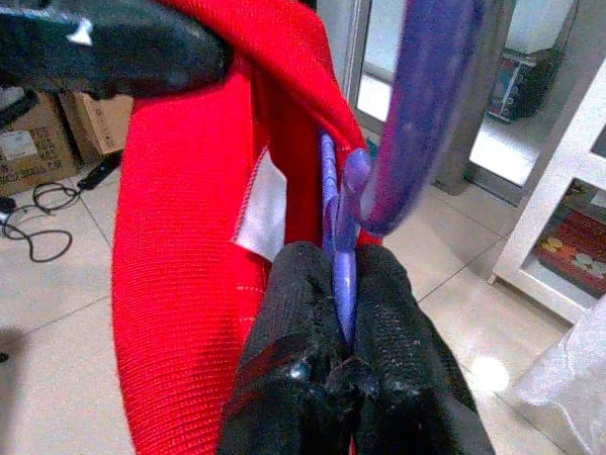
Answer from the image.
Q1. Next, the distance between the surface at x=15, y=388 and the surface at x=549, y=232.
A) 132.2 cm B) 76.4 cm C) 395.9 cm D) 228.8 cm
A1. A) 132.2 cm

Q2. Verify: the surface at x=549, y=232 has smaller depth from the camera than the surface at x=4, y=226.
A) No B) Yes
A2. B) Yes

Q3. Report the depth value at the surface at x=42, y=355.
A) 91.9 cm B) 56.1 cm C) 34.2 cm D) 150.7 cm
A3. A) 91.9 cm

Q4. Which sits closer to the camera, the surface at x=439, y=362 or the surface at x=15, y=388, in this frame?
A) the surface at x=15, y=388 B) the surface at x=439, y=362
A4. B) the surface at x=439, y=362

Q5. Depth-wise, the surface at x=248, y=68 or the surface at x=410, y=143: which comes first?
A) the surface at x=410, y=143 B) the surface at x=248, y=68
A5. A) the surface at x=410, y=143

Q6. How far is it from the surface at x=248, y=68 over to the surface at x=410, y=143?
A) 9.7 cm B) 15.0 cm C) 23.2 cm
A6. A) 9.7 cm

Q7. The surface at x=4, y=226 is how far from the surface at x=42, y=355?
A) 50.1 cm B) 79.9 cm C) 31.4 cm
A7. A) 50.1 cm

